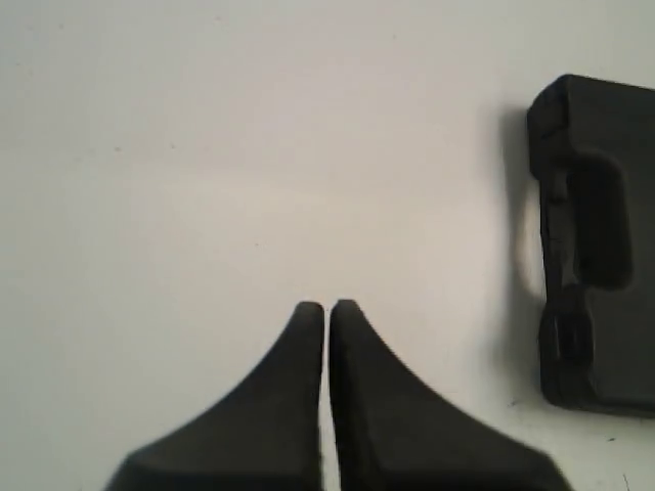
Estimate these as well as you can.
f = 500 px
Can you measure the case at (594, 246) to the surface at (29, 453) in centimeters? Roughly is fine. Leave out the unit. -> 42
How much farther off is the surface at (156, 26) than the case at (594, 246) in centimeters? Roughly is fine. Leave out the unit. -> 6
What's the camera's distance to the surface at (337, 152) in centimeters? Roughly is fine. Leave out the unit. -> 43
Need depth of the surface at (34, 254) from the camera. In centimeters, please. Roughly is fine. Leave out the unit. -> 37
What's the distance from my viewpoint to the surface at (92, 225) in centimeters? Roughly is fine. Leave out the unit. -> 38
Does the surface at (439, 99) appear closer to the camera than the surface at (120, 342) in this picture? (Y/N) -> N.
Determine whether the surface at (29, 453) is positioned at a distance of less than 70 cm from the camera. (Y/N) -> Y.
